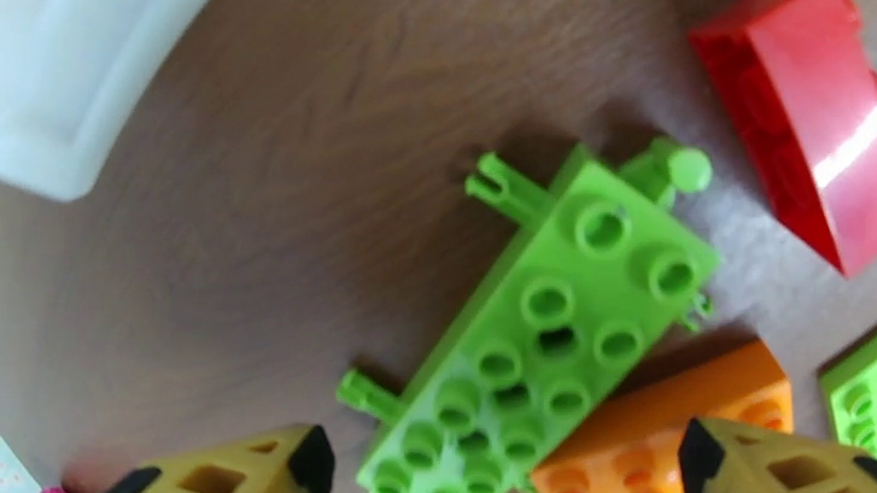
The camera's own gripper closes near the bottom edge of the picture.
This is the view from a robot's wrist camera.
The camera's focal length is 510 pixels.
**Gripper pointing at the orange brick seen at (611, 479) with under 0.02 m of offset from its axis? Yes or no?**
no

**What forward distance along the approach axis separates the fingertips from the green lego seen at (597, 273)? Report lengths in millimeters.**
13 mm

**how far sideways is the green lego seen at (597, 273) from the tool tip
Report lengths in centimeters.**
right 1.6 cm

